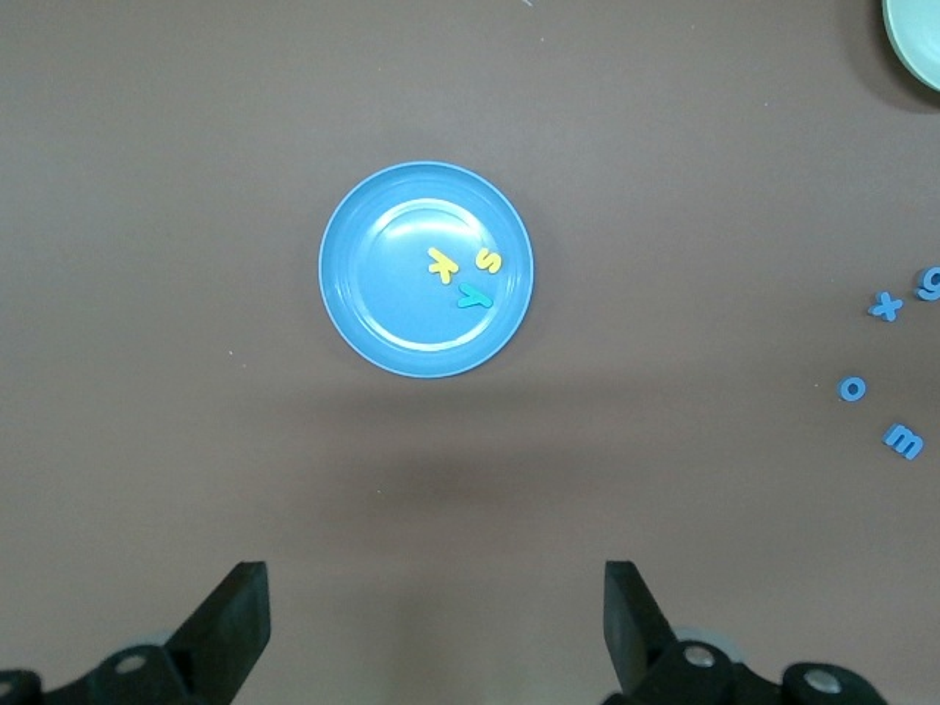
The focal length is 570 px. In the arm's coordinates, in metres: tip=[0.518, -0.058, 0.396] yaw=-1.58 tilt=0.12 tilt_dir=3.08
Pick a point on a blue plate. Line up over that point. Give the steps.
Blue plate: pixel (426, 250)
Spot straight below the gripper: (465, 341)
Gap right in the image ≈ -0.036 m
Gap up in the image ≈ 0.087 m
Image right, in the arm's axes = (cos(yaw), sin(yaw)) = (cos(-1.58), sin(-1.58)) = (-0.009, -1.000)
Image up, in the arm's axes = (-sin(yaw), cos(yaw)) = (1.000, -0.009)
Move = gap right · image right + gap up · image up = -0.036 · (-0.009, -1.000) + 0.087 · (1.000, -0.009) = (0.087, 0.035) m
Goal = tip + move = (0.518, -0.058) + (0.087, 0.035) = (0.605, -0.023) m
Distance to move = √(0.087² + 0.035²) = 0.094 m
Lined up before the move (within 0.02 m)? 0.094 ≥ 0.02, so no
